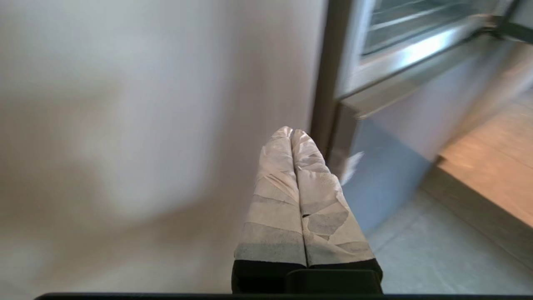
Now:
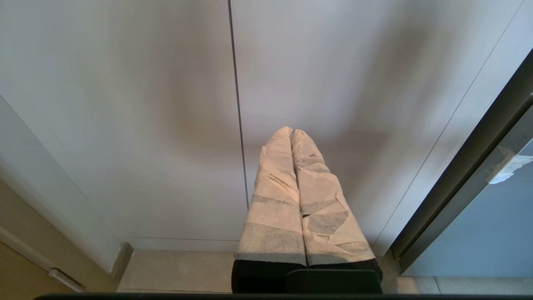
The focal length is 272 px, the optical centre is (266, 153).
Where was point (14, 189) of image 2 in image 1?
out of view
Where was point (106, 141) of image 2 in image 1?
out of view
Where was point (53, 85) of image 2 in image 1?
out of view
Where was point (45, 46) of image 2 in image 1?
out of view
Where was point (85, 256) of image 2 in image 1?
out of view
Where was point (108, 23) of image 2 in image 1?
out of view
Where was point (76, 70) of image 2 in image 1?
out of view
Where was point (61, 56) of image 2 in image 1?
out of view
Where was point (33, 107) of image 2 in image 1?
out of view
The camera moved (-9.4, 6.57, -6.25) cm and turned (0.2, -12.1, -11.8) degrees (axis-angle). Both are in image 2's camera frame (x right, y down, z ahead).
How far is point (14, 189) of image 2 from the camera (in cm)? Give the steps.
Match in image 1: out of view, so can't triangulate
Estimated depth ≈ 54.1 cm
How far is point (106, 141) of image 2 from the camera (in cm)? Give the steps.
Match in image 1: out of view, so can't triangulate
Estimated depth ≈ 61.4 cm
